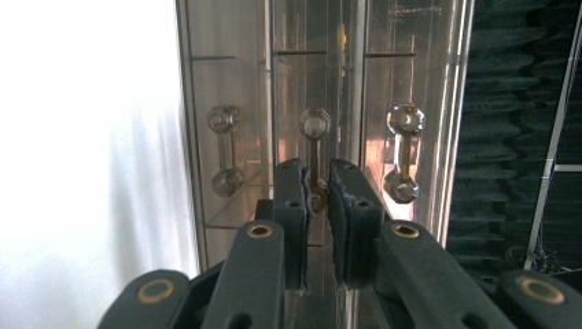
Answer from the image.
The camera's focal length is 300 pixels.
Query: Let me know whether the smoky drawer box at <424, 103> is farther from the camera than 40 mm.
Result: Yes
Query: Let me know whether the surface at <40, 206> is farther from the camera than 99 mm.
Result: No
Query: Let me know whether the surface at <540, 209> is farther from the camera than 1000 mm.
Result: Yes
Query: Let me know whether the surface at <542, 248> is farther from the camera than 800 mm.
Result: Yes
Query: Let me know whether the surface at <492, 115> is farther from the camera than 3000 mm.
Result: No
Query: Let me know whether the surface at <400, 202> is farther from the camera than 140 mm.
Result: No
